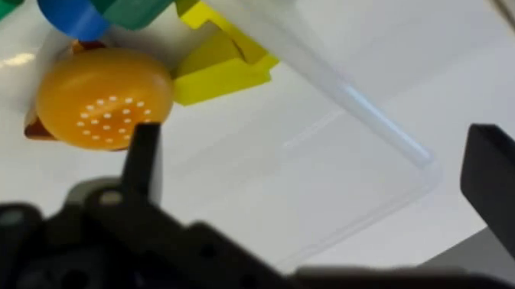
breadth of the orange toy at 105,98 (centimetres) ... 6.6
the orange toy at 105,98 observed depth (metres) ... 0.260
